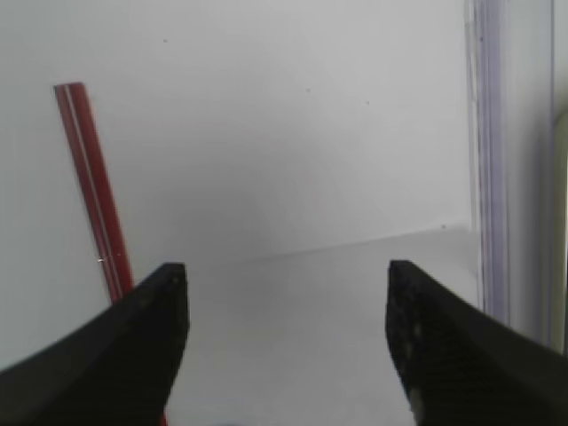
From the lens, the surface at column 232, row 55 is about 17.0 centimeters away.
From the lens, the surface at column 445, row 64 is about 17.6 centimeters away.
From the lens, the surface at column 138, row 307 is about 9.1 centimeters away.
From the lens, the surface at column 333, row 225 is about 19.0 centimeters away.
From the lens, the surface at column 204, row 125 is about 17.6 centimeters away.
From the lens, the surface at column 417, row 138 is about 18.3 centimeters away.
